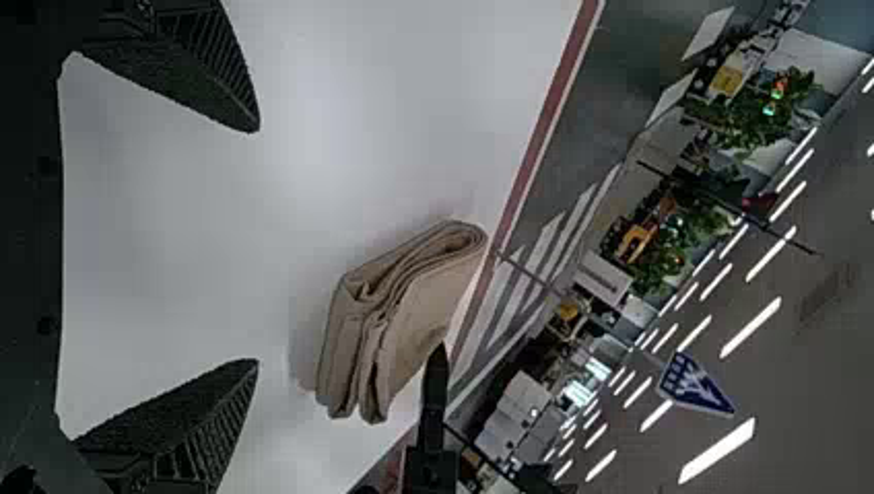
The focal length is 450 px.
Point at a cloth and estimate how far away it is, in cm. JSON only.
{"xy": [398, 293], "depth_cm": 40.4}
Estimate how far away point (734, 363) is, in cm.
498.5
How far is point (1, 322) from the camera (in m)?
0.085
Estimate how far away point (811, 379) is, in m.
3.745
